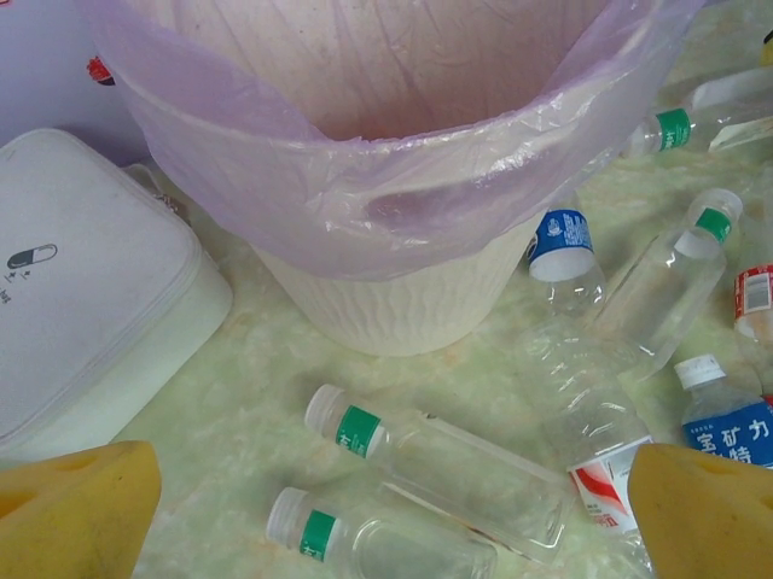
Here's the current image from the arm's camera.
Query: Find: distance between gripper tips and the cap seen at <698, 370>.
Result: About 37.1 cm.
Query: How far is the white box seen at <114, 294> from my fingertips?
Result: About 35.5 cm.
